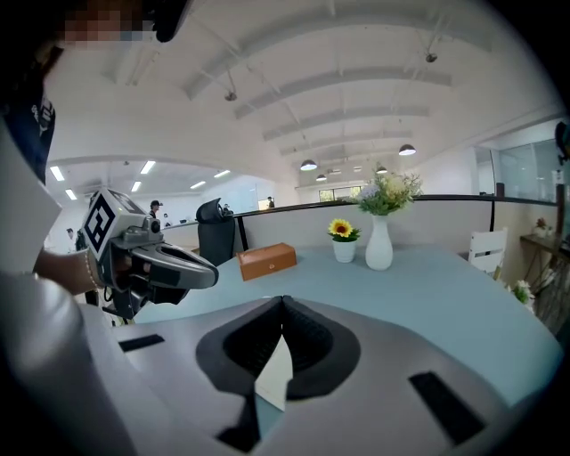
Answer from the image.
What's the as-the-crow-flies distance from the white pot @ (344, 251) to the yellow sunflower @ (342, 229)?
Options: 0.19m | 0.04m | 0.02m | 0.09m
0.09m
How far away does the yellow sunflower @ (342, 229) sit from the point where this was shot?
Options: 0.74m | 0.53m | 1.05m
0.53m
Compare pixel (278, 155) with the white pot @ (344, 251): which one is closer to the camera?
Options: the white pot @ (344, 251) | pixel (278, 155)
the white pot @ (344, 251)
Pixel (383, 231) is how far from the camera?
Options: 0.68m | 0.41m
0.41m
closer to camera: pixel (394, 156) or the white vase @ (379, 248)?
Options: pixel (394, 156) | the white vase @ (379, 248)
the white vase @ (379, 248)
How far is pixel (243, 181) from where the picture was taken?
Options: 10.70m | 5.04m | 22.75m
5.04m
Guess how far pixel (262, 118) is from the lens.
Options: 10.57m | 2.97m | 19.94m | 5.61m
2.97m
